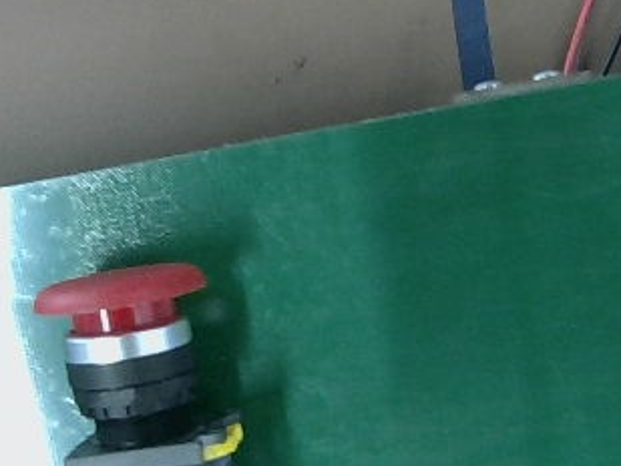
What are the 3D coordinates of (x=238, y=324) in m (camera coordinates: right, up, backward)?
(-0.018, -0.023, -0.234)

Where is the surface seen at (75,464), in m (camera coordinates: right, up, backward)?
(-0.054, -0.053, -0.213)

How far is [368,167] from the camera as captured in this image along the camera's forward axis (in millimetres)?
230

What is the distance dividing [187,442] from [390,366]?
0.174ft

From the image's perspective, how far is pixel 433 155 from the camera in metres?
0.23

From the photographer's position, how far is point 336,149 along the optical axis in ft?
0.76

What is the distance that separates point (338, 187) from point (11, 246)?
0.278ft

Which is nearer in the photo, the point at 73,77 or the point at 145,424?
the point at 145,424

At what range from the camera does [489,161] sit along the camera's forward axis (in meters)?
0.23

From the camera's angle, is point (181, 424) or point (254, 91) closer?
point (181, 424)

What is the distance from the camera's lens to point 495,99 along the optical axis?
0.23 m

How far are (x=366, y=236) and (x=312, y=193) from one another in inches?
0.67

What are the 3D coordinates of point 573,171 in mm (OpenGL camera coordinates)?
(64, 15, -226)

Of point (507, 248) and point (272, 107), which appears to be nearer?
point (507, 248)

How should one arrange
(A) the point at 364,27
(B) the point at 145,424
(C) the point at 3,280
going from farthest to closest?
(A) the point at 364,27
(C) the point at 3,280
(B) the point at 145,424

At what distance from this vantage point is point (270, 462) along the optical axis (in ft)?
0.76

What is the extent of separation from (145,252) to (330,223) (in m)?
0.05

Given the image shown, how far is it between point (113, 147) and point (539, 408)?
0.16 m

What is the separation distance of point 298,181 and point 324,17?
0.296 ft

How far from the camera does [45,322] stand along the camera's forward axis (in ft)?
0.79

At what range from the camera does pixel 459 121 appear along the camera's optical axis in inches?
8.97

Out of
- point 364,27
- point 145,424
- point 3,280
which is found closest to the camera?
point 145,424

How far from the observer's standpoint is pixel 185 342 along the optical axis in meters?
0.23
